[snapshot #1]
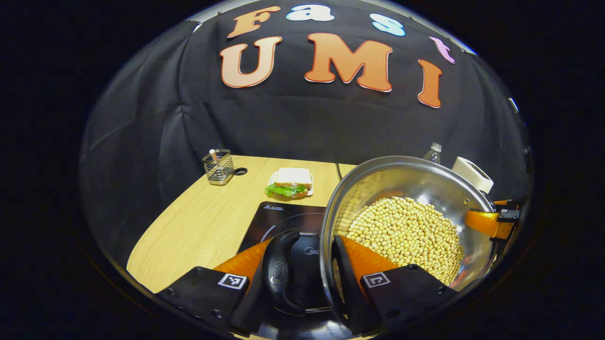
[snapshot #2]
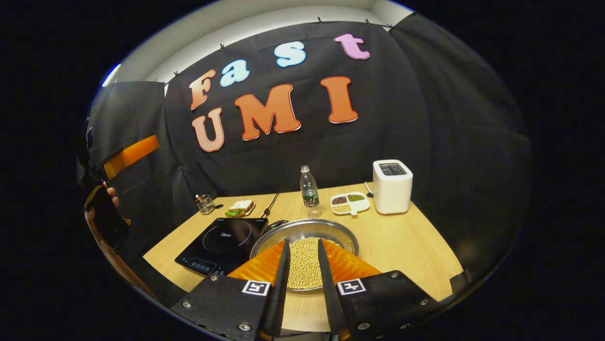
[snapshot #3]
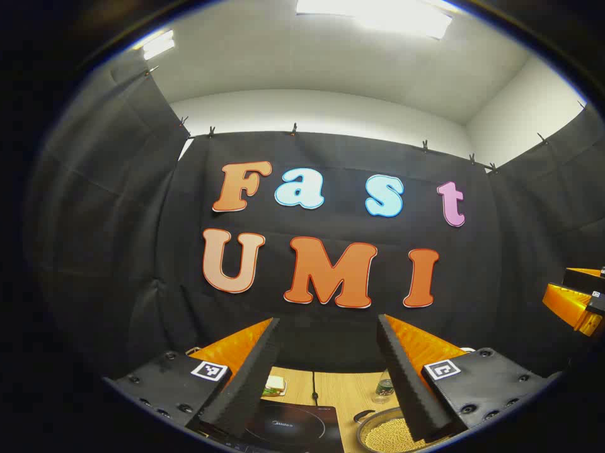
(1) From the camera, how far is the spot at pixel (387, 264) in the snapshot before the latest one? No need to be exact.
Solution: The camera is separated from the spot at pixel (387, 264) in the snapshot before the latest one by 26 cm.
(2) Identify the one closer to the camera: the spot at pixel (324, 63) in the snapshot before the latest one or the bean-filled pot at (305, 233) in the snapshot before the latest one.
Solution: Weighing the spot at pixel (324, 63) in the snapshot before the latest one against the bean-filled pot at (305, 233) in the snapshot before the latest one for camera distance, the nearer is the bean-filled pot at (305, 233) in the snapshot before the latest one.
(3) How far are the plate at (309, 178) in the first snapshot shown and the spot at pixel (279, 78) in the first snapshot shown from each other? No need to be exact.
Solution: The real-world distance between the plate at (309, 178) in the first snapshot shown and the spot at pixel (279, 78) in the first snapshot shown is approximately 46 cm.
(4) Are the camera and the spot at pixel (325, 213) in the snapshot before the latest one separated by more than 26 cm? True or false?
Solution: True.
